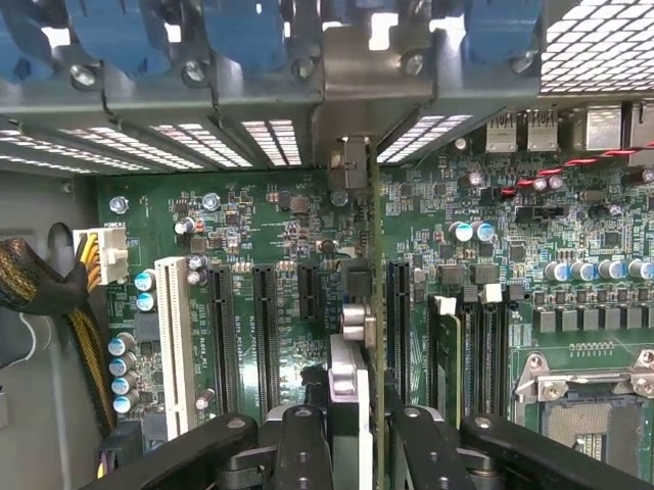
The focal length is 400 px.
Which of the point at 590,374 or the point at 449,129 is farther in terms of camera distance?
the point at 590,374

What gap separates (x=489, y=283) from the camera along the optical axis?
184 millimetres

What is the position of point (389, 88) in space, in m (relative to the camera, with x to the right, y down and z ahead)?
(0.012, -0.031, 0.078)

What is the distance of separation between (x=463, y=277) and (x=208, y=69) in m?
0.149

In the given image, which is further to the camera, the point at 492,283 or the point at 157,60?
the point at 492,283

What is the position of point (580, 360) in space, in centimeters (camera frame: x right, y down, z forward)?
(12.5, 5.4, 19.5)

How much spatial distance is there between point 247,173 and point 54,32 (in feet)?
0.375

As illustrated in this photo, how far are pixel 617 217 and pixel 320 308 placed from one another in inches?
5.82

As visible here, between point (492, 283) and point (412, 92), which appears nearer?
point (412, 92)

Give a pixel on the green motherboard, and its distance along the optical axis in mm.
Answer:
(277,219), 185 mm

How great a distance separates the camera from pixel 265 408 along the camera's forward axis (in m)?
0.191

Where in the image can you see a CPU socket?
(589, 399)

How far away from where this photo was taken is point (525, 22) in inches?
2.50

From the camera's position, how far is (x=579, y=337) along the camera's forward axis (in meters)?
0.194

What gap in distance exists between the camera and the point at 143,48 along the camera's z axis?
65 mm

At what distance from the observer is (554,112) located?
0.552 feet

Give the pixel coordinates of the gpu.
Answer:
(351, 358)

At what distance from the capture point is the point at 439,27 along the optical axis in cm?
7.2

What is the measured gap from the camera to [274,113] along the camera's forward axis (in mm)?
85
